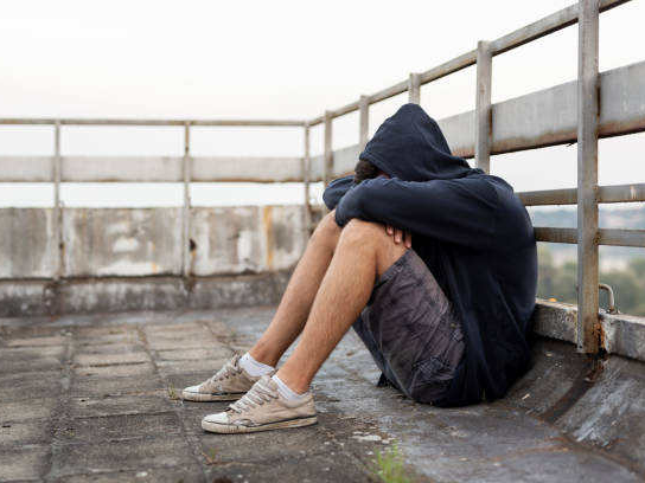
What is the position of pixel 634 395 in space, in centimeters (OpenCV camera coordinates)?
(93, 46, 225)

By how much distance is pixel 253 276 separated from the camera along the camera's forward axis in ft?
23.0

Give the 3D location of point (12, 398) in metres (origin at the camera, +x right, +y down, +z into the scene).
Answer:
(-1.26, 0.64, 3.03)

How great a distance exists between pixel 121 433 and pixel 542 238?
5.53 feet

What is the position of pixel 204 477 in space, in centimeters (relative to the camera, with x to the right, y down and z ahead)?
(-31, 63, 199)

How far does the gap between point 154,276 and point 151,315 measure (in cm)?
52

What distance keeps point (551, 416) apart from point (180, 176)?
5088 mm

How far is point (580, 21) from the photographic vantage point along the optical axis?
8.66ft

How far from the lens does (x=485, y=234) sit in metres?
2.51

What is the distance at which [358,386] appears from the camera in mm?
3187

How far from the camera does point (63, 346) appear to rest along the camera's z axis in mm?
4536

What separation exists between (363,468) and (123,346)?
2791 millimetres

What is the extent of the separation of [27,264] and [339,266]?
4.90 m

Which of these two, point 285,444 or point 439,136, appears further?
point 439,136

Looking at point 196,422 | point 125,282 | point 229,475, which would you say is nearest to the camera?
point 229,475

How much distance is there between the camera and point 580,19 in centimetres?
264

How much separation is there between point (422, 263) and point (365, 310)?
0.29 meters

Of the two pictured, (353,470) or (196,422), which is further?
(196,422)

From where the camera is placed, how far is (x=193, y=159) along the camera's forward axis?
7027 mm

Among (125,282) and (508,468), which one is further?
(125,282)

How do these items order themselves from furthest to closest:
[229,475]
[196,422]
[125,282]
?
[125,282] → [196,422] → [229,475]

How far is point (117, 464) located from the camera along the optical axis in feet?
6.93

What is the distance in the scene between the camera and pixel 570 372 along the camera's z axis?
8.60 ft
